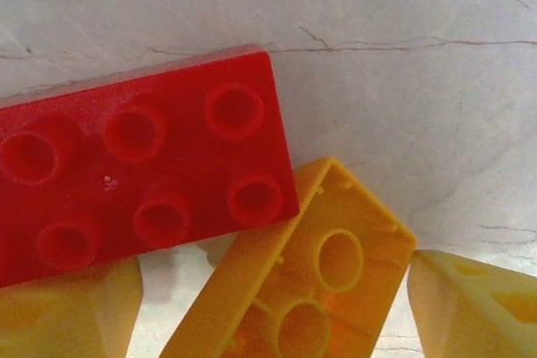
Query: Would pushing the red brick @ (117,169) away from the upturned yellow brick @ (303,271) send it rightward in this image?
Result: no
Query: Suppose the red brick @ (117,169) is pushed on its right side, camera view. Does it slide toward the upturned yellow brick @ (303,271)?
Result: no
